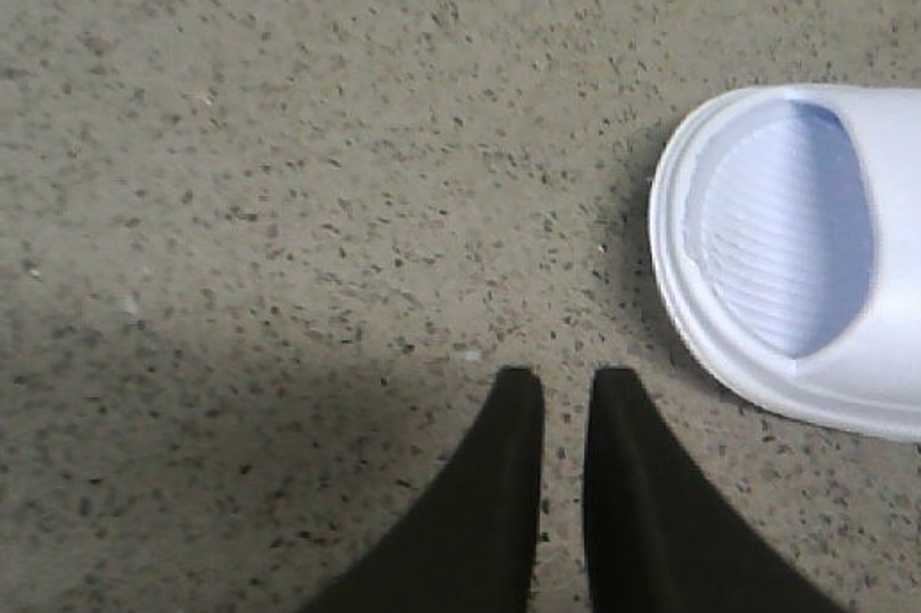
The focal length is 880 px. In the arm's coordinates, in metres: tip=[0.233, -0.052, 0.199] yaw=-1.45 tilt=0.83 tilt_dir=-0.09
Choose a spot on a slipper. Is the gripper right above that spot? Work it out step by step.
Slipper: pixel (888, 262)
Where the gripper would land: (459, 502)
Offset right in the picture ≈ 0.088 m
Offset up in the picture ≈ 0.052 m
Picture right, in the arm's axes = (cos(yaw), sin(yaw)) = (cos(-1.45), sin(-1.45)) = (0.121, -0.993)
Picture up, in the arm's axes = (-sin(yaw), cos(yaw)) = (0.993, 0.121)
Move = offset right * picture right + offset up * picture up = 0.088 * (0.121, -0.993) + 0.052 * (0.993, 0.121) = (0.062, -0.081) m
New position = tip + move = (0.233, -0.052) + (0.062, -0.081) = (0.295, -0.133) m
Distance to move = sqrt(0.062^2 + (-0.081)^2) = 0.102 m
Lined up (within 0.02 m)? 0.102 >= 0.02, so no
